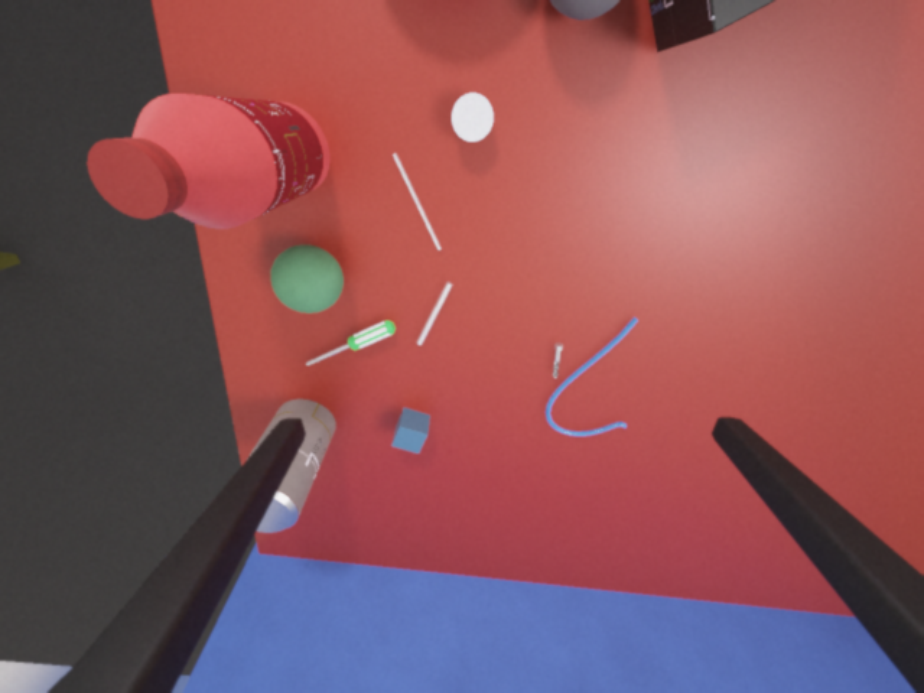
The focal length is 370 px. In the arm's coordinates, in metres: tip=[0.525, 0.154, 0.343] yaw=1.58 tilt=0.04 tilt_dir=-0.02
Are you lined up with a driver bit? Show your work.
Driver bit: pixel (416, 201)
Where the gripper would land: (479, 211)
Gap right in the image ≈ -0.051 m
Gap up in the image ≈ 0.009 m
Image right, in the arm's axes = (cos(yaw), sin(yaw)) = (cos(1.58), sin(1.58)) = (-0.009, 1.000)
Image up, in the arm's axes = (-sin(yaw), cos(yaw)) = (-1.000, -0.009)
Move = gap right × image right + gap up × image up = -0.051 × (-0.009, 1.000) + 0.009 × (-1.000, -0.009) = (-0.009, -0.051) m
Goal = tip + move = (0.525, 0.154) + (-0.009, -0.051) = (0.516, 0.103) m
Distance to move = √((-0.009)² + (-0.051)²) = 0.052 m
Lined up (within 0.02 m)? 0.052 ≥ 0.02, so no
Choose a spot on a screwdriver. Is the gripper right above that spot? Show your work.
Screwdriver: pixel (363, 338)
Where the gripper would land: (479, 211)
Gap right in the image ≈ -0.111 m
Gap up in the image ≈ -0.113 m
Image right, in the arm's axes = (cos(yaw), sin(yaw)) = (cos(1.58), sin(1.58)) = (-0.009, 1.000)
Image up, in the arm's axes = (-sin(yaw), cos(yaw)) = (-1.000, -0.009)
Move = gap right × image right + gap up × image up = -0.111 × (-0.009, 1.000) + (-0.113) × (-1.000, -0.009) = (0.114, -0.110) m
Goal = tip + move = (0.525, 0.154) + (0.114, -0.110) = (0.639, 0.044) m
Distance to move = √(0.114² + (-0.110)²) = 0.158 m
Lined up (within 0.02 m)? 0.158 ≥ 0.02, so no
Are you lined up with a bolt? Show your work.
Bolt: pixel (558, 357)
Where the gripper would land: (479, 211)
Gap right in the image ≈ 0.082 m
Gap up in the image ≈ -0.141 m
Image right, in the arm's axes = (cos(yaw), sin(yaw)) = (cos(1.58), sin(1.58)) = (-0.009, 1.000)
Image up, in the arm's axes = (-sin(yaw), cos(yaw)) = (-1.000, -0.009)
Move = gap right × image right + gap up × image up = 0.082 × (-0.009, 1.000) + (-0.141) × (-1.000, -0.009) = (0.140, 0.083) m
Goal = tip + move = (0.525, 0.154) + (0.140, 0.083) = (0.665, 0.237) m
Distance to move = √(0.140² + 0.083²) = 0.163 m
Lined up (within 0.02 m)? 0.163 ≥ 0.02, so no
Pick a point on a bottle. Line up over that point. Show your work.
Bottle: pixel (211, 159)
Where the gripper would land: (479, 211)
Gap right in the image ≈ -0.130 m
Gap up in the image ≈ 0.052 m
Image right, in the arm's axes = (cos(yaw), sin(yaw)) = (cos(1.58), sin(1.58)) = (-0.009, 1.000)
Image up, in the arm's axes = (-sin(yaw), cos(yaw)) = (-1.000, -0.009)
Move = gap right × image right + gap up × image up = -0.130 × (-0.009, 1.000) + 0.052 × (-1.000, -0.009) = (-0.051, -0.130) m
Goal = tip + move = (0.525, 0.154) + (-0.051, -0.130) = (0.474, 0.024) m
Distance to move = √((-0.051)² + (-0.130)²) = 0.140 m
Lined up to begin with (within 0.02 m)? 0.140 ≥ 0.02, so no
